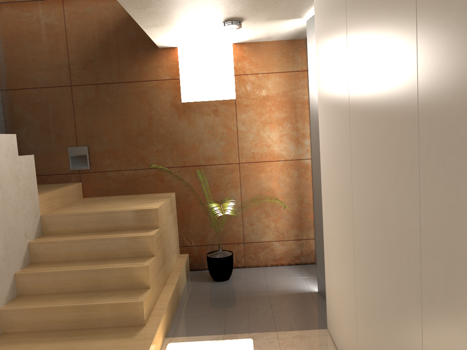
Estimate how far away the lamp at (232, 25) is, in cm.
361.9
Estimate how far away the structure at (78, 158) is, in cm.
458.0
